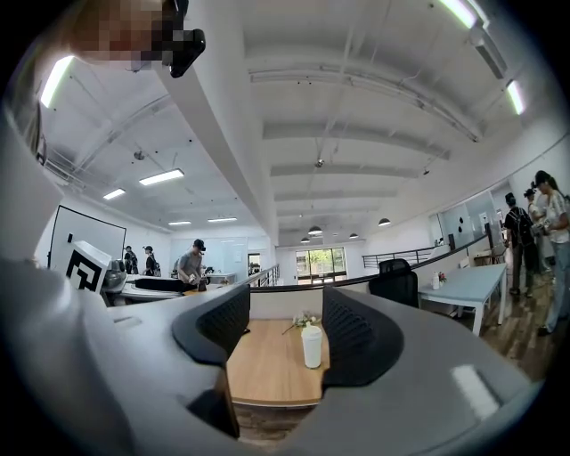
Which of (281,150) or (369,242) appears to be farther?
(369,242)

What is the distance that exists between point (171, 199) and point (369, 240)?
32.063 feet

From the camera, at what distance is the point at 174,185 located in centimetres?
377.9

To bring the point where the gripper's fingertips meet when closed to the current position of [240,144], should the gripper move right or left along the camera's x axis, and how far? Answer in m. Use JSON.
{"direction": "left", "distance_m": 0.460}

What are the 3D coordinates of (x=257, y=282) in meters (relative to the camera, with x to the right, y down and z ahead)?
(-0.502, 1.134, 2.446)

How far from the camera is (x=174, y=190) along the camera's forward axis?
4018mm

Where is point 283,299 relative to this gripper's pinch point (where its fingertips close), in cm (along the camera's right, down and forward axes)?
(0.4, 61.6, 98.9)

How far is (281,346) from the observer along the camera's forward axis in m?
0.641

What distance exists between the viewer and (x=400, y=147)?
250.1 centimetres

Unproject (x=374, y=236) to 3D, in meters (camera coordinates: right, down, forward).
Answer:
(4.969, 0.693, 6.584)

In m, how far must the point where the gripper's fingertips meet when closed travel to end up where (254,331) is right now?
1.035

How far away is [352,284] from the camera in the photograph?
1.110 meters

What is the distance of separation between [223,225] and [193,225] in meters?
1.549

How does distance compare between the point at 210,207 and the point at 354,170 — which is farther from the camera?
the point at 210,207

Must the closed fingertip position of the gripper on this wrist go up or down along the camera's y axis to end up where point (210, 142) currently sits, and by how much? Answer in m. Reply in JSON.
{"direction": "up", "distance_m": 0.714}

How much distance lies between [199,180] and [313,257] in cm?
612.6

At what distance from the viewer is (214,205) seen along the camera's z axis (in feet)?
18.338

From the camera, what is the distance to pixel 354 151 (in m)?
3.144

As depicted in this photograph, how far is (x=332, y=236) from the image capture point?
22.945 ft

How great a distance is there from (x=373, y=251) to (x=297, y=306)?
7.145 m

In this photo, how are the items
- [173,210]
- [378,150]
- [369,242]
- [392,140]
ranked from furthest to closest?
[369,242] > [173,210] > [378,150] > [392,140]

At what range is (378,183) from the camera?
4676 millimetres

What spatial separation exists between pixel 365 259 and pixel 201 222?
8626mm

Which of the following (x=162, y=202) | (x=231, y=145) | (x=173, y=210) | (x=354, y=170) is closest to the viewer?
(x=231, y=145)

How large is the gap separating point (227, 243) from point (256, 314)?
5385 mm

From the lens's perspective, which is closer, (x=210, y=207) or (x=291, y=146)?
(x=291, y=146)

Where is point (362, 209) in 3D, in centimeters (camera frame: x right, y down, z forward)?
(410.4, -73.5, 641.2)
